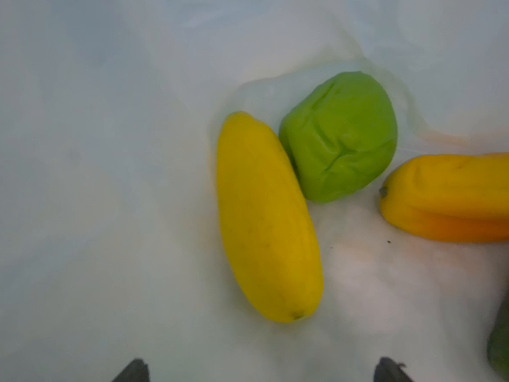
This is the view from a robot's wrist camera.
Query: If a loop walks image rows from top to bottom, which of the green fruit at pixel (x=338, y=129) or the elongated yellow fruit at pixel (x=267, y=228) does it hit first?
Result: The green fruit
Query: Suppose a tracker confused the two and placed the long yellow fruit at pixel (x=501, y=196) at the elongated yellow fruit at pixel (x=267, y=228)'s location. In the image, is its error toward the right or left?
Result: Left
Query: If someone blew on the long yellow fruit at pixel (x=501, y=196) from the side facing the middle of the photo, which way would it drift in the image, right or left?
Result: Right
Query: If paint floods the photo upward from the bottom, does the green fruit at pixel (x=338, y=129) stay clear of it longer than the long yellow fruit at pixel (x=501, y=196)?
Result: Yes
